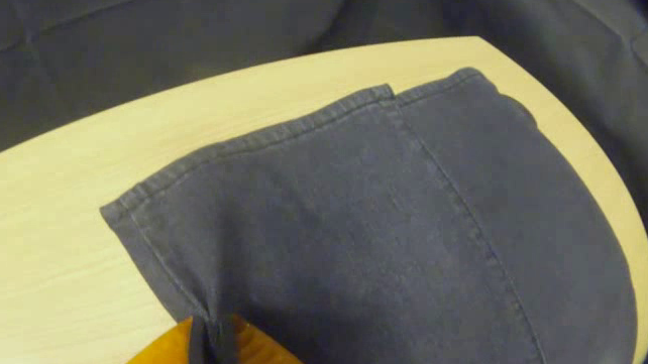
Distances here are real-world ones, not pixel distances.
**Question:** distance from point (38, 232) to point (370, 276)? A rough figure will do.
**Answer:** 22 centimeters

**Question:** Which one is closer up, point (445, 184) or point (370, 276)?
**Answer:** point (370, 276)

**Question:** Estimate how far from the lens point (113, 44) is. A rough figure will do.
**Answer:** 54 centimeters

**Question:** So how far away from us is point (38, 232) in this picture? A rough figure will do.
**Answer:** 15 centimeters

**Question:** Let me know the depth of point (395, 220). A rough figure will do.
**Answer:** 21 centimeters

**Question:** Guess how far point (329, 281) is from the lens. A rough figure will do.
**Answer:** 18 centimeters

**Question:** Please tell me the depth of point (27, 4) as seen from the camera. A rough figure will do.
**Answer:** 33 centimeters

